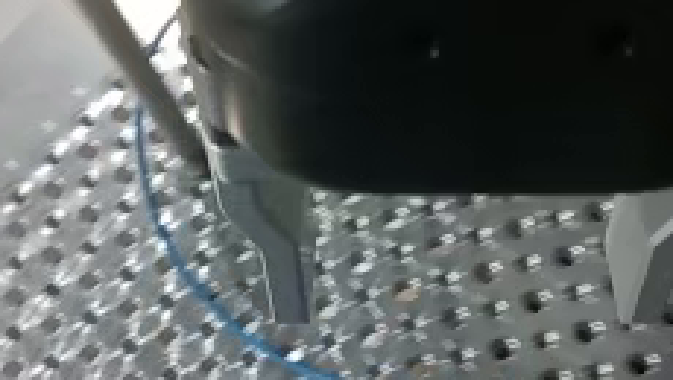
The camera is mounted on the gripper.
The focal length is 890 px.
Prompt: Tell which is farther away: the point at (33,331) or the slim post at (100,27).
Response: the point at (33,331)

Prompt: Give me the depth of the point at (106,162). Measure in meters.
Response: 0.357 meters

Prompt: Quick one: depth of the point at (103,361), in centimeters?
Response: 31.7 centimeters

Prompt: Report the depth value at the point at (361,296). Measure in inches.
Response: 12.2 inches

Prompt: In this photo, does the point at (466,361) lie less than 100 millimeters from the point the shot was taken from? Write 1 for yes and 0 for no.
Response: 0

